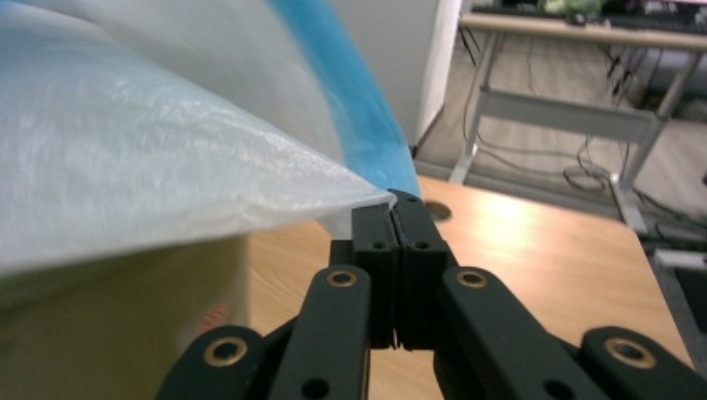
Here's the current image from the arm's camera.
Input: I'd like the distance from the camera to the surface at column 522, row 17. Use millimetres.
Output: 1425 millimetres
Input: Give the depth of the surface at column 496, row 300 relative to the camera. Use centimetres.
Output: 6.2 centimetres
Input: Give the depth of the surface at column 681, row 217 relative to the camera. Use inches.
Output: 63.1 inches
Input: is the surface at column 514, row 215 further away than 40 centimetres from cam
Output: Yes
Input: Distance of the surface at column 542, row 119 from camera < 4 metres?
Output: Yes
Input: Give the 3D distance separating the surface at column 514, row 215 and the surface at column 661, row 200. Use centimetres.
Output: 176.3 centimetres
